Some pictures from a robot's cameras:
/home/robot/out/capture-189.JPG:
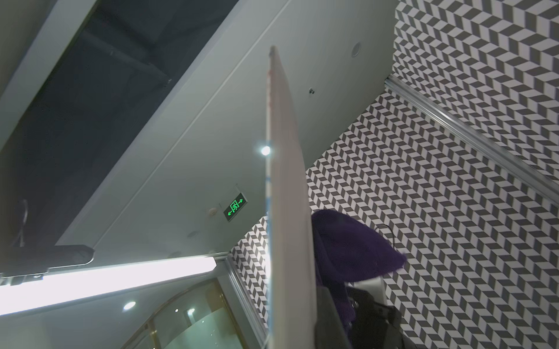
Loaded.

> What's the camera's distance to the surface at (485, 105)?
about 49.1 cm
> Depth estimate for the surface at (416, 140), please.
about 66.2 cm
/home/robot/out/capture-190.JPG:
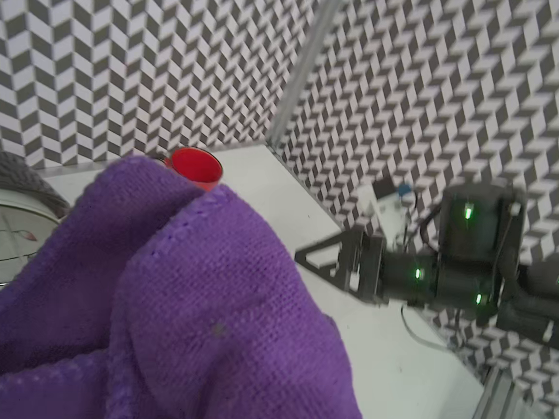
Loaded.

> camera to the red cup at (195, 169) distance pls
about 58.5 cm
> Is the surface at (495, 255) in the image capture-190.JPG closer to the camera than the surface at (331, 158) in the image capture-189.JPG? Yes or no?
yes
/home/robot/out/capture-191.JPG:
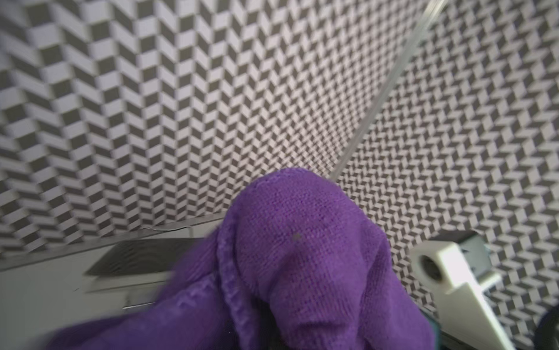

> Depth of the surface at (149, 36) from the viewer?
about 29.3 cm
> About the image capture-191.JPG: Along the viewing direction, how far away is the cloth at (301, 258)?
about 7.4 cm
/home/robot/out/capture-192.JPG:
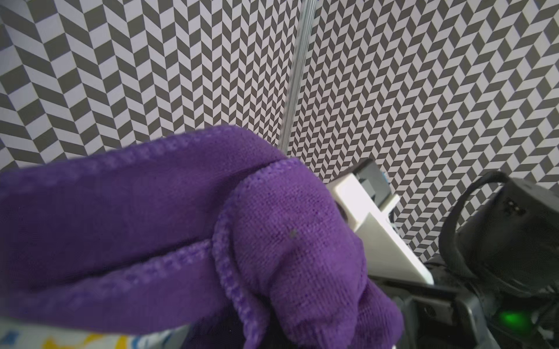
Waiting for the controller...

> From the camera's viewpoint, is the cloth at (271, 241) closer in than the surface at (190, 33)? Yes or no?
yes
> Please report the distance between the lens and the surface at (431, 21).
about 45.8 cm
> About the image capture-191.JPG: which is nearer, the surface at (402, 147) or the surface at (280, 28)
the surface at (280, 28)
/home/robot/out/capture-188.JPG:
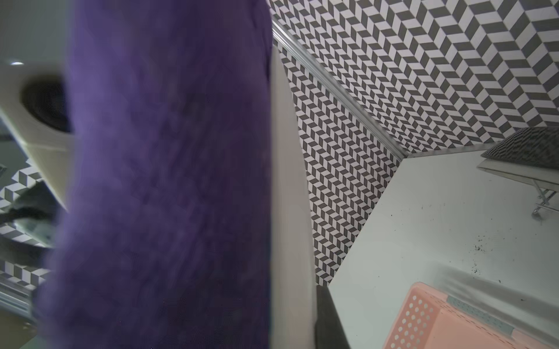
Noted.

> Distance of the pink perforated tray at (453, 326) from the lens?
about 33.2 cm
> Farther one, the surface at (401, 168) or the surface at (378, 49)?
the surface at (401, 168)
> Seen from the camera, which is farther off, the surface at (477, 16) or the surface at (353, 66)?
the surface at (353, 66)
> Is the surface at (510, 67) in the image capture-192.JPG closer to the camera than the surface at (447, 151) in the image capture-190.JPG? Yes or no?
yes
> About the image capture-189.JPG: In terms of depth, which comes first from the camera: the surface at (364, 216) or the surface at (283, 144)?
the surface at (283, 144)
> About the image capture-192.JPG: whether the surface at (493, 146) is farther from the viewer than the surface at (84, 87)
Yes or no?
yes
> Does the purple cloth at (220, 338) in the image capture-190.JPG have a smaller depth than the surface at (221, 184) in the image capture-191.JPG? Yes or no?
yes
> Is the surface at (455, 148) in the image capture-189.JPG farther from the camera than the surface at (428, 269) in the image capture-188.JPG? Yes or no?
yes
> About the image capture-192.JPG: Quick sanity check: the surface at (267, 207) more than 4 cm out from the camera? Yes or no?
yes
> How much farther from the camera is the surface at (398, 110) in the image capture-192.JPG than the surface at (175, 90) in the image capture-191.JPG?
20.9 cm
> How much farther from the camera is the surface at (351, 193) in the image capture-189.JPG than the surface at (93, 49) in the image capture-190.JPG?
26.9 cm
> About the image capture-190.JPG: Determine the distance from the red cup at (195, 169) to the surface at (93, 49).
about 22.8 cm
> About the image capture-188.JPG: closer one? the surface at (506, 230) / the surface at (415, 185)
the surface at (506, 230)
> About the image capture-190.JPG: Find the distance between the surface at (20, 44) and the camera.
about 38.6 cm
